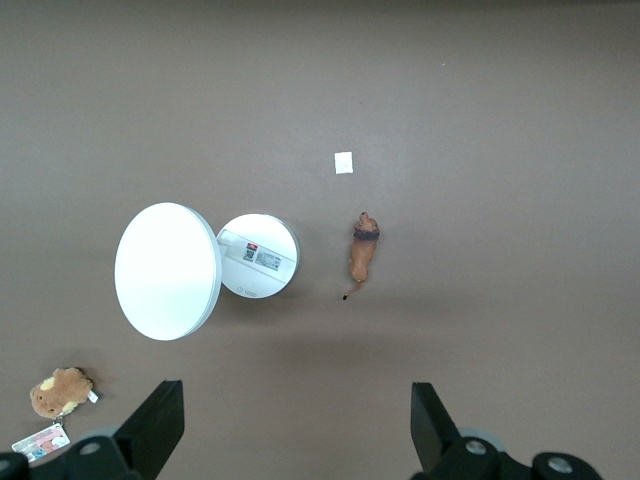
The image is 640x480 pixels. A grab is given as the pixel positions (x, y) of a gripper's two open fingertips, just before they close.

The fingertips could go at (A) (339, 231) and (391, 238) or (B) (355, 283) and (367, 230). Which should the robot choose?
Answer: A

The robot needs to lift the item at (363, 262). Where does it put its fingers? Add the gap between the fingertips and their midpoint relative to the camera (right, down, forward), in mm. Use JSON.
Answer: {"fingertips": [[344, 237], [382, 248]], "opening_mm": 53, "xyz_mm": [54, -2, 519]}

